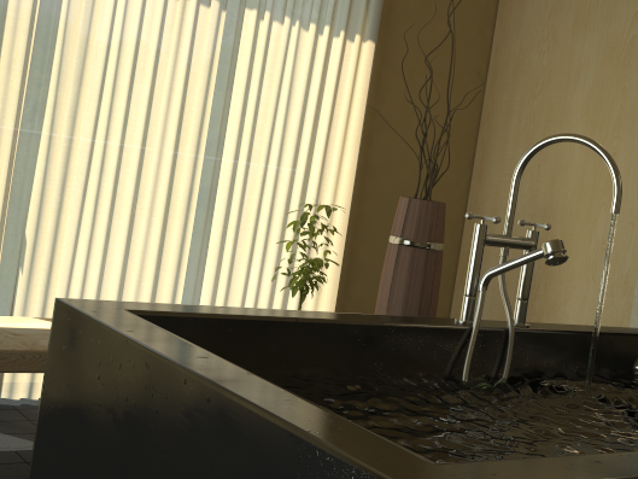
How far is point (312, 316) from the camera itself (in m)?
2.16

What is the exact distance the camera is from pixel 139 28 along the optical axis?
4144 millimetres

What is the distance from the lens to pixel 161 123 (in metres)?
4.26

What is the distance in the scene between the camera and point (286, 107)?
14.9ft

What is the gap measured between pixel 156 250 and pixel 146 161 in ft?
1.19

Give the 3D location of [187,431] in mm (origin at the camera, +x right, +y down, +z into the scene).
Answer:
(-176, 258, 1481)

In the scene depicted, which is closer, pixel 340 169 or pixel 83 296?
pixel 83 296

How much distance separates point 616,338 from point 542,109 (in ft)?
7.70

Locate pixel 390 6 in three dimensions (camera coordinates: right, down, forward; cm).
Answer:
(32, -105, 478)

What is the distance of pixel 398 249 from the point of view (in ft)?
13.5

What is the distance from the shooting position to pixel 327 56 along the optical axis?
4597mm

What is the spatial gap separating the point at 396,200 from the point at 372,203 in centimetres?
14

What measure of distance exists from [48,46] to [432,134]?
6.03 feet

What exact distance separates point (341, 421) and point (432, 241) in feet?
9.22

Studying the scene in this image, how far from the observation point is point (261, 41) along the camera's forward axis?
4439 millimetres

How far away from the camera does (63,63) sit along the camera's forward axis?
158 inches

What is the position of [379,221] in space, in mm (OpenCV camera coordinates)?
(279, -83, 4921)

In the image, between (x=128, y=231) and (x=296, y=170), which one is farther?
(x=296, y=170)

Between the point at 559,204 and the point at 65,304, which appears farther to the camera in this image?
the point at 559,204

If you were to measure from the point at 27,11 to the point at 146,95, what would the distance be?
0.54 m

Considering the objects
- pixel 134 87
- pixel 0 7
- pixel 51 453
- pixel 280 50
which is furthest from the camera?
pixel 280 50

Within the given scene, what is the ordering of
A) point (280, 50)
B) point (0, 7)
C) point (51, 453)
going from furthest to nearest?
point (280, 50) → point (0, 7) → point (51, 453)

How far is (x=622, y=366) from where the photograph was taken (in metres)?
2.64
